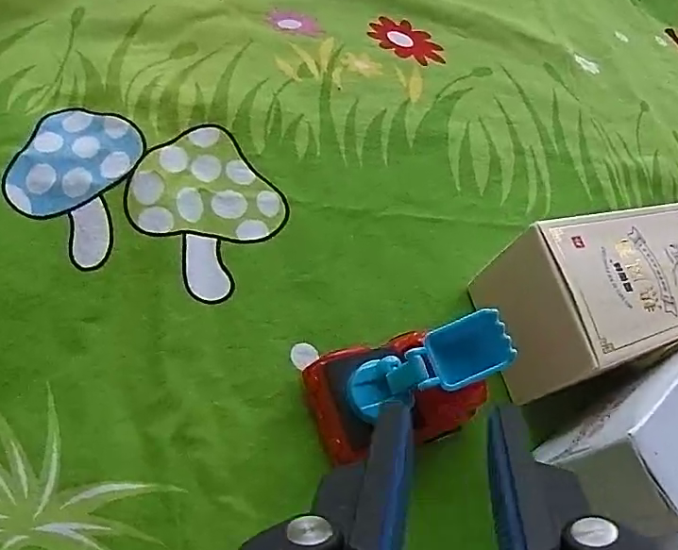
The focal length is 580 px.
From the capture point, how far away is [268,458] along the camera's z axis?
17.1cm

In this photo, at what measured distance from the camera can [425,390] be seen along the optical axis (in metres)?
0.155

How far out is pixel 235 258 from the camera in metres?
0.197

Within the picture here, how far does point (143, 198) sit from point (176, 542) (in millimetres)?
111

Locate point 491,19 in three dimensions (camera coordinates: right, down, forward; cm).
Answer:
(8.4, -14.9, 30.7)

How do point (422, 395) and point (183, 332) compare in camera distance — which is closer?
point (422, 395)

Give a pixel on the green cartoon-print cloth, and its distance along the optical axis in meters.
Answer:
(283,180), 0.217 meters

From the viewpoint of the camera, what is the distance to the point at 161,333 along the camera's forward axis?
0.177 m

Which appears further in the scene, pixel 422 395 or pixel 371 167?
pixel 371 167

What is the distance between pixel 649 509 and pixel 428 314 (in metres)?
0.105

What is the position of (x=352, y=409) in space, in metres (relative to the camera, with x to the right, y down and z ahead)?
(0.003, 0.039, 0.166)

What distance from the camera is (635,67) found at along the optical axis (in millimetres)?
346

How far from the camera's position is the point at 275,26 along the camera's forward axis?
0.255 m

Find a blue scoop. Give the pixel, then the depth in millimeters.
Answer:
(467, 350), 154 millimeters

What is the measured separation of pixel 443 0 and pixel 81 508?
0.988 feet

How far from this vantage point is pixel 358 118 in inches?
9.53

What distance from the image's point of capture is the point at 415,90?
10.31 inches

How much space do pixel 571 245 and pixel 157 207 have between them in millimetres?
139

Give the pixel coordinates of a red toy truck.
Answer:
(359,397)

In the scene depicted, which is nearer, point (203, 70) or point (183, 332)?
point (183, 332)
